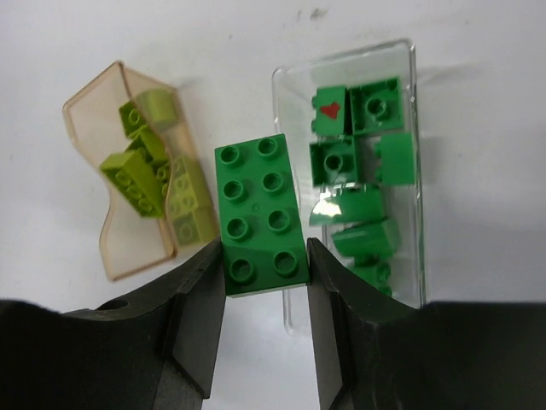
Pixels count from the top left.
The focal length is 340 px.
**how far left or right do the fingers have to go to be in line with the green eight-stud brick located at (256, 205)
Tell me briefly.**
Maybe 0.4 cm left.

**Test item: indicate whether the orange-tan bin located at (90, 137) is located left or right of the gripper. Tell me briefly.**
Pretty sure it's left.

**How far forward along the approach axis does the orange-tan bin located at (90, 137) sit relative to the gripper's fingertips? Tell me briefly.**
About 15.5 cm, forward only.

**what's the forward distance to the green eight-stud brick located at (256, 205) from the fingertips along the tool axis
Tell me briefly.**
Roughly 0.7 cm.

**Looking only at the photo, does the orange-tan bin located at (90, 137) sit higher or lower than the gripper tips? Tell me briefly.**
In the photo, the orange-tan bin located at (90, 137) appears higher than the gripper tips.

